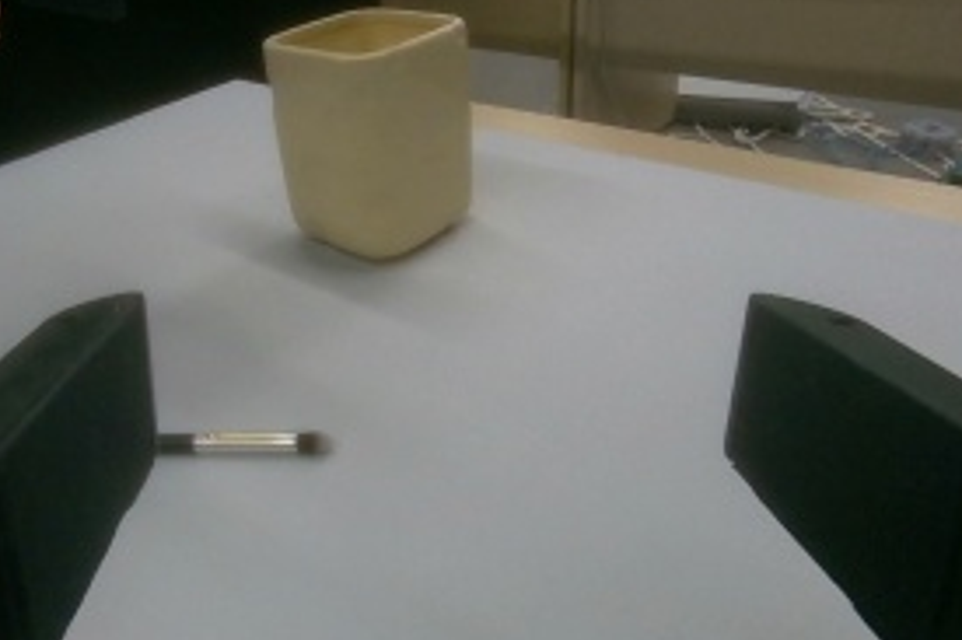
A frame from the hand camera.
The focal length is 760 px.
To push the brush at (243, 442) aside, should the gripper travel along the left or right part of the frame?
left
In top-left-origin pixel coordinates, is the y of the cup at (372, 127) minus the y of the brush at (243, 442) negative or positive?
negative
